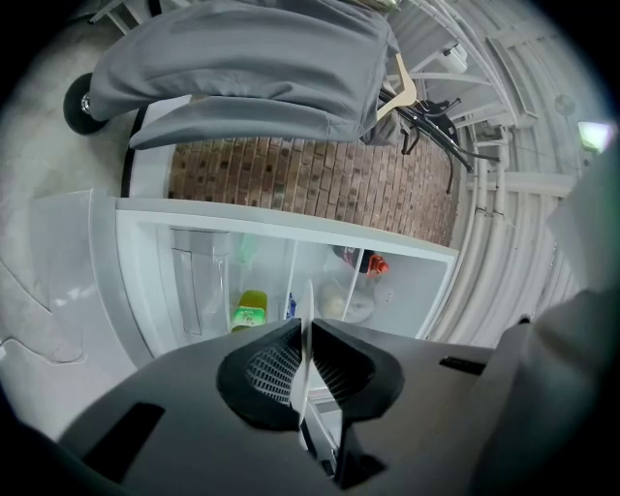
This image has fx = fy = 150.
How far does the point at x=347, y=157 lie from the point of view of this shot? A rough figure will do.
29 in
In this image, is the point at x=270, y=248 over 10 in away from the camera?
Yes
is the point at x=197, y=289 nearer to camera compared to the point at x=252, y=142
Yes
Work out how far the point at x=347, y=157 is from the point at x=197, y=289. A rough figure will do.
35 in
